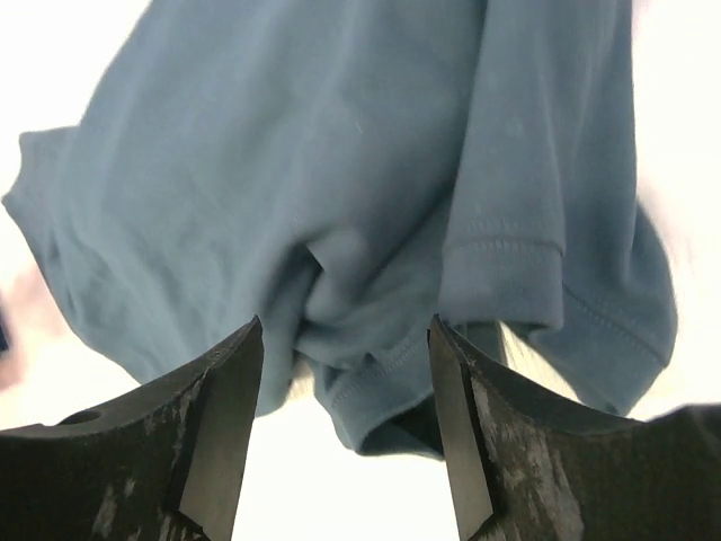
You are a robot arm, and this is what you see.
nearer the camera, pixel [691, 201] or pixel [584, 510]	pixel [584, 510]
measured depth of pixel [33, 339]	17.4 inches
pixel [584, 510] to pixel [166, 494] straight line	2.5 inches
